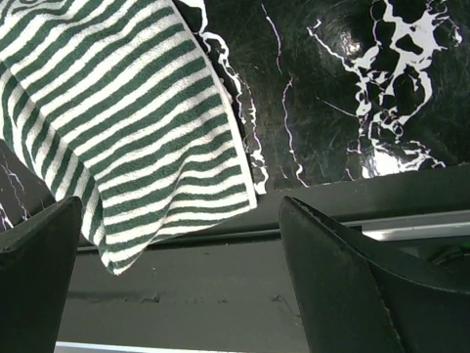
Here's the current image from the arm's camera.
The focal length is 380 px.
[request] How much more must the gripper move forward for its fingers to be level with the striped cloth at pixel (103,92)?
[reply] The approach depth from the fingertips to the striped cloth at pixel (103,92) is about 17.9 cm.
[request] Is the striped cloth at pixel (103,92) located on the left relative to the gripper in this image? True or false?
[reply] true
